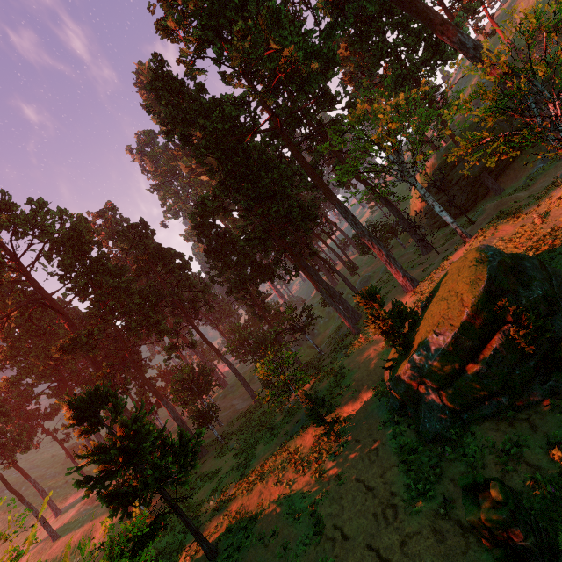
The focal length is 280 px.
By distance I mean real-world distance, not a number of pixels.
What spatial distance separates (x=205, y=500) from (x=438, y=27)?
41.3 metres

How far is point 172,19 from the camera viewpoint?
21.4 meters

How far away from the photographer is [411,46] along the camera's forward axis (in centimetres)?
3189

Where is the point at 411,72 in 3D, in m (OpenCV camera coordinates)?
(13.83, -22.11, 29.80)

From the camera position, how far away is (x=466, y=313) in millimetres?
10625

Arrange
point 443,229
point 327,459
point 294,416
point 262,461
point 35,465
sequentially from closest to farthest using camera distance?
point 327,459 → point 262,461 → point 294,416 → point 443,229 → point 35,465

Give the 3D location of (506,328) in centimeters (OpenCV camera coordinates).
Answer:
(840, 179, 1048)

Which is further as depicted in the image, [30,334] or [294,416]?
[30,334]

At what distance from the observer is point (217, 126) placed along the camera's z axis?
94.0ft

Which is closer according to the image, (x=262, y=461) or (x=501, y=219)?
(x=262, y=461)

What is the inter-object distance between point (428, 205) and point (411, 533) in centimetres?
3904

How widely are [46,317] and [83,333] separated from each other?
60.1 feet

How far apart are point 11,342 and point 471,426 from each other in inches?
2083

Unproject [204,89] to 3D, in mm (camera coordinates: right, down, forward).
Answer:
(-8669, -21647, 31703)

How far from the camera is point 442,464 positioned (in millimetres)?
11602

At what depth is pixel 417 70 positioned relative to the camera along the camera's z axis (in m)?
31.4

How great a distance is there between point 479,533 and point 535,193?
29.4 metres

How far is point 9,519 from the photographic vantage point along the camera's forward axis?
6.09 m

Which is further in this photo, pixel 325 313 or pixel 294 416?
pixel 325 313

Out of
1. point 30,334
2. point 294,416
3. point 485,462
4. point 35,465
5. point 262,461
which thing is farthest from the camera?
point 35,465

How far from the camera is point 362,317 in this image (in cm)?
3077

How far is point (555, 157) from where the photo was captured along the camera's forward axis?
1099 inches

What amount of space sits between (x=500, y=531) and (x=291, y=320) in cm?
2780
